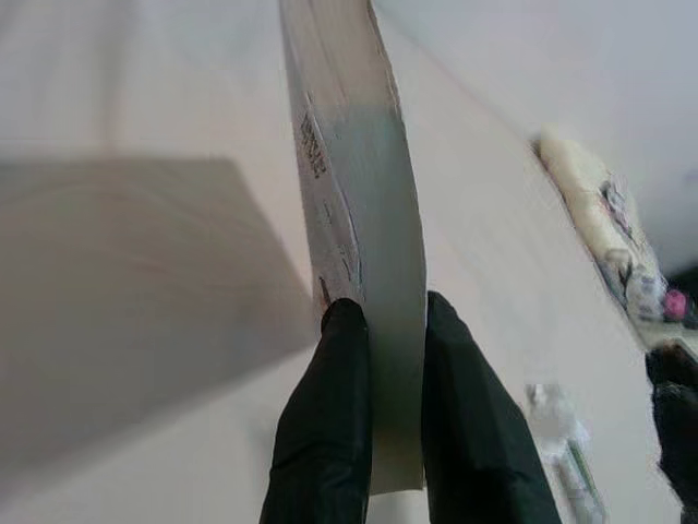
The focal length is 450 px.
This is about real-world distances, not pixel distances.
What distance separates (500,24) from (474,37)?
50 mm

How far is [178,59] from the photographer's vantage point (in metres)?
0.360

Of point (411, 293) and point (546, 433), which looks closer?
point (411, 293)

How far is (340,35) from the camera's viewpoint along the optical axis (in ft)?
0.278

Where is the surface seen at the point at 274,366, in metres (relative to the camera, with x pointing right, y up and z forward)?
(-0.047, -0.062, 0.263)

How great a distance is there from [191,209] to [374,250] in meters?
0.238

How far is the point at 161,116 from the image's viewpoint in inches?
12.47

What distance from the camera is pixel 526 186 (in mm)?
822

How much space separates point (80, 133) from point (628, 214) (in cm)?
119.5

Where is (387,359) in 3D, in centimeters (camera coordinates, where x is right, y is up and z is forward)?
(0.6, -1.8, 8.1)

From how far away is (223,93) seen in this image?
37.4 centimetres

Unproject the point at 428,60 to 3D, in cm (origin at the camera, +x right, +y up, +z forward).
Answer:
(14.0, 37.7, 84.4)

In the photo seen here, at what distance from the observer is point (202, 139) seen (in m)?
0.330

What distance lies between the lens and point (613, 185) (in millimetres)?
1095

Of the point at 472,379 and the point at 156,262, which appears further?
the point at 156,262

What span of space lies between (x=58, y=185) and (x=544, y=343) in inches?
19.00

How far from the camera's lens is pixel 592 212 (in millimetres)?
899

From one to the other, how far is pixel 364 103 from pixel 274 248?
0.244m

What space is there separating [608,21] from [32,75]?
3.194 ft

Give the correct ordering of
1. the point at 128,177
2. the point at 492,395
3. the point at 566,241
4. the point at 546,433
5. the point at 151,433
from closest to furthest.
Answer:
the point at 492,395, the point at 151,433, the point at 128,177, the point at 546,433, the point at 566,241

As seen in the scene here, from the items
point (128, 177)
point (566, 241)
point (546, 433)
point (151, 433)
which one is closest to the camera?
point (151, 433)

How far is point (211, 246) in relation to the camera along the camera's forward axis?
0.928 feet

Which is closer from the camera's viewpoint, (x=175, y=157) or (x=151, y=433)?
(x=151, y=433)
